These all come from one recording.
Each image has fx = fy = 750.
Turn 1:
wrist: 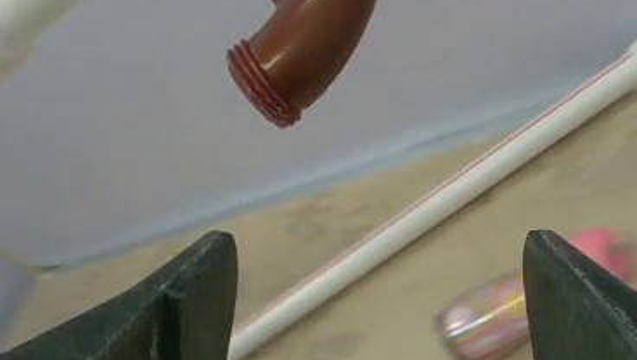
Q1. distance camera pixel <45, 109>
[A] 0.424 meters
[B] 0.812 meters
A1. [B] 0.812 meters

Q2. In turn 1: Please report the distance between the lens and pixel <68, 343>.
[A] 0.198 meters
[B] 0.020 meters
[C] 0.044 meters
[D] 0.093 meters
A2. [D] 0.093 meters

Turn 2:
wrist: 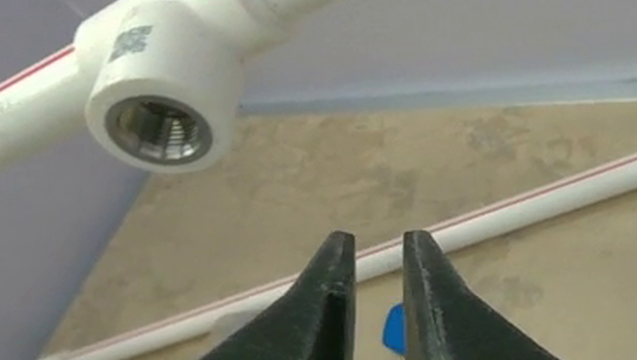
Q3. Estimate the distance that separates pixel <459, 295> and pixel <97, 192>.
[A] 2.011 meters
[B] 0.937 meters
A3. [B] 0.937 meters

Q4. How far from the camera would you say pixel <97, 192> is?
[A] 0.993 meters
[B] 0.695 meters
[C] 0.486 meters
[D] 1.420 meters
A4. [A] 0.993 meters

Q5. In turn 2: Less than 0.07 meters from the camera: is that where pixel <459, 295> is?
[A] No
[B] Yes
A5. [A] No

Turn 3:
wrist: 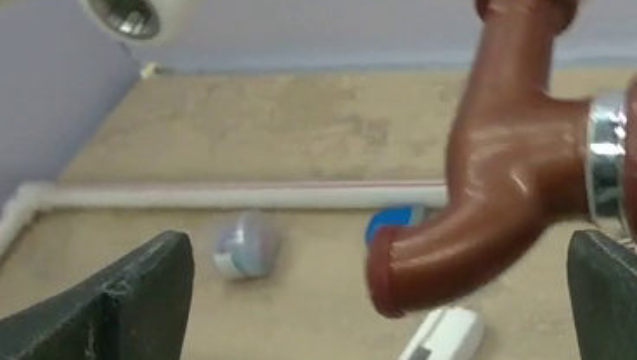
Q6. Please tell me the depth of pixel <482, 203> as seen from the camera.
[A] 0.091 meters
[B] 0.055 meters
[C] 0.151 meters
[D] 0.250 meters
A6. [C] 0.151 meters

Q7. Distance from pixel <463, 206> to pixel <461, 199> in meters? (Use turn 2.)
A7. 0.009 meters.

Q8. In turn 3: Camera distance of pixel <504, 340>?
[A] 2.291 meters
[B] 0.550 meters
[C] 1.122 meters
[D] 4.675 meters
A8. [B] 0.550 meters

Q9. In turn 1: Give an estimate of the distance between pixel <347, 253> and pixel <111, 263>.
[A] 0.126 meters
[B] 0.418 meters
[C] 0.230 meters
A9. [B] 0.418 meters

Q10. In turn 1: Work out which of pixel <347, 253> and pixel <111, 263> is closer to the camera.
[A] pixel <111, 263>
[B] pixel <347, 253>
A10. [B] pixel <347, 253>

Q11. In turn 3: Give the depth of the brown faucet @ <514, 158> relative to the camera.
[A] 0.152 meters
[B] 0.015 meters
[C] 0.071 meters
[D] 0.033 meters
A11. [A] 0.152 meters

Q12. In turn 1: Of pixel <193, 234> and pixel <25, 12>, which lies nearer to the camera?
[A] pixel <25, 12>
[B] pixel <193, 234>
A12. [A] pixel <25, 12>

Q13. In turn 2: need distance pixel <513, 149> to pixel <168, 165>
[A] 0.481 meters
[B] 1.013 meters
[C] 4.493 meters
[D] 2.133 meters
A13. [A] 0.481 meters

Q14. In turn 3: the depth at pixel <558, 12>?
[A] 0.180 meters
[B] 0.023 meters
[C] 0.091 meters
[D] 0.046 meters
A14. [A] 0.180 meters

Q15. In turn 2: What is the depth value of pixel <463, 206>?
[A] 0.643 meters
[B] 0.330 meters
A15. [A] 0.643 meters

